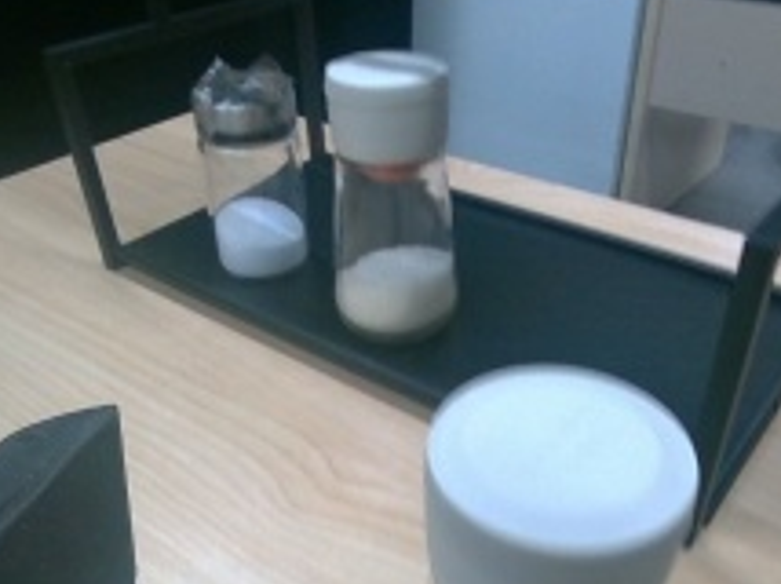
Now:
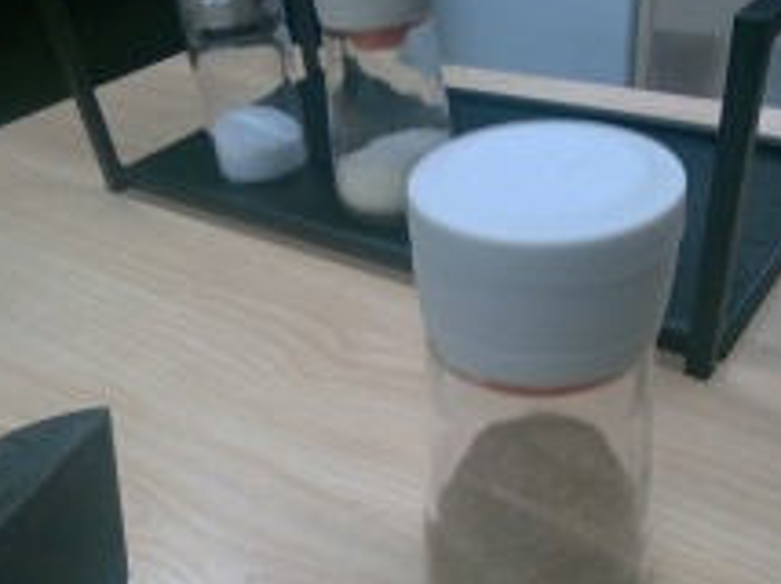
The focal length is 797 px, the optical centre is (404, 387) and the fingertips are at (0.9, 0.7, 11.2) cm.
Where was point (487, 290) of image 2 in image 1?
[500, 565]
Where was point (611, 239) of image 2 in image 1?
[621, 551]
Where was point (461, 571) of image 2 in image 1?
out of view
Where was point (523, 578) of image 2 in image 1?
out of view
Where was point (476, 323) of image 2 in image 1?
out of view
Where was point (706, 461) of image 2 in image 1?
out of view
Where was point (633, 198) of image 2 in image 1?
[643, 498]
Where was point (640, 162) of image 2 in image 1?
[651, 443]
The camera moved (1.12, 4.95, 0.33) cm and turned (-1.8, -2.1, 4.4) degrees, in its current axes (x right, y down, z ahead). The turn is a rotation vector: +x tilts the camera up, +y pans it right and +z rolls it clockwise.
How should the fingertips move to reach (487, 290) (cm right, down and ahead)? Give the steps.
Same point in image 1: (500, 565)
Lens distortion: small
With the camera's turn undone = (500, 565) rotated by (1.8, 2.1, -4.4) degrees = (541, 531)
Shift in y = 531 - 290 = 241 px
Pixels from centre = 531 - 387 = 144 px
Depth = (focal length × move down - pixels from centre × move ahead) / shift = (797 × 4.95 - 144 × 0.33) / 241 = (3945.15 - 47.52) / 241 = 3897.63 / 241 = 16.2 cm
Right of the camera = (x - centre x) × depth / focal length = (487 - 404) × 16.2 / 797 = 1.7 cm
Down from the camera = (y - centre y) × depth / focal length = (290 - 387) × 16.2 / 797 = -2.0 cm
From the fingertips = (right, down, depth) - fingertips = (1.7, -2.0, 16.2) - (0.9, 0.7, 11.2) = (0.8, -2.7, 5.0) cm
Would closing now pinch that exact spot? no
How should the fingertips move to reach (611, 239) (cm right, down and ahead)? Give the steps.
Same point in image 1: (621, 551)
Lens distortion: small
With the camera's turn undone = (621, 551) rotated by (1.8, 2.1, -4.4) degrees = (662, 508)
Shift in y = 508 - 239 = 269 px
Pixels from centre = 508 - 387 = 121 px
Depth = (focal length × move down - pixels from centre × move ahead) / shift = (797 × 4.95 - 121 × 0.33) / 269 = (3945.15 - 39.93) / 269 = 3905.22 / 269 = 14.5 cm
Right of the camera = (x - centre x) × depth / focal length = (611 - 404) × 14.5 / 797 = 3.8 cm
Down from the camera = (y - centre y) × depth / focal length = (239 - 387) × 14.5 / 797 = -2.7 cm
From the fingertips = (right, down, depth) - fingertips = (3.8, -2.7, 14.5) - (0.9, 0.7, 11.2) = (2.9, -3.4, 3.3) cm
Would closing now pinch that exact spot? no
